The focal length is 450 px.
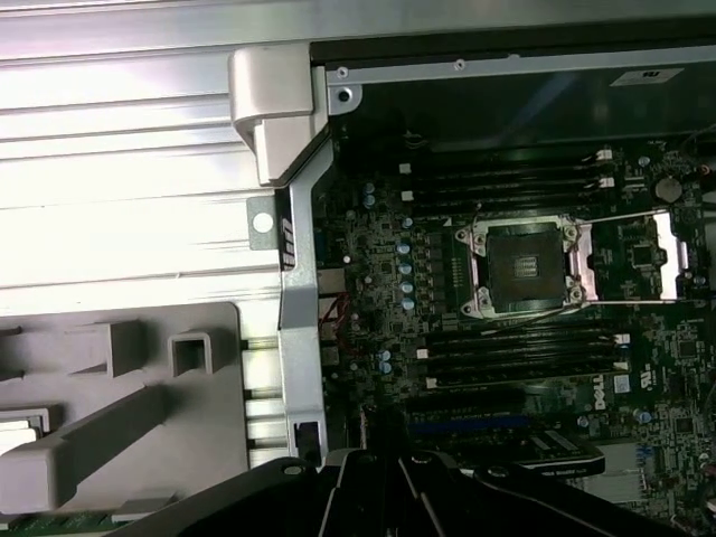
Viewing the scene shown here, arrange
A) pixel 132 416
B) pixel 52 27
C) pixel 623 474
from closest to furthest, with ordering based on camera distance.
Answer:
pixel 132 416, pixel 623 474, pixel 52 27

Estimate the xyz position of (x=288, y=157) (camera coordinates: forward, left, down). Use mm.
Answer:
(188, 29, -51)

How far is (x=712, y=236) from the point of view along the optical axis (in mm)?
348

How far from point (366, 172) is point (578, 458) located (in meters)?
0.24

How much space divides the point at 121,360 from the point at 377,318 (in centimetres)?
19.0

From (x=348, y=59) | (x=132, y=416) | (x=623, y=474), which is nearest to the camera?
(x=348, y=59)

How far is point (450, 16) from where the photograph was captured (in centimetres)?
35.3

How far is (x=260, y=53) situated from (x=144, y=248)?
0.22 metres

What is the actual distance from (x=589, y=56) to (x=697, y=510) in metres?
0.35

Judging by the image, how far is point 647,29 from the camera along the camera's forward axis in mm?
188

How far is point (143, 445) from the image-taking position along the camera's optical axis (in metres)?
0.35

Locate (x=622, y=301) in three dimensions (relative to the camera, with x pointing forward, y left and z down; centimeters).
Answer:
(33.5, -20.3, 1.9)

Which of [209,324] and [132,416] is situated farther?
[209,324]

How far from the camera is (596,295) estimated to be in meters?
0.32

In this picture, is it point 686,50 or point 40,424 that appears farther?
point 40,424

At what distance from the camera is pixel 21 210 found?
353mm

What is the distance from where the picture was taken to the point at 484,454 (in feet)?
0.92

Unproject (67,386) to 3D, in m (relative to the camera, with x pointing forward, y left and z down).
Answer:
(0.345, 0.226, 0.086)

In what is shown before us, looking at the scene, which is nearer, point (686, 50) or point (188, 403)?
point (686, 50)

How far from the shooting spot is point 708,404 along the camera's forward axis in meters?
0.34

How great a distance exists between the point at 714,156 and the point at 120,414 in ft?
1.59

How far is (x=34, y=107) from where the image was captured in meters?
0.35

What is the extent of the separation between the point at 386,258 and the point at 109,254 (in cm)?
22.1
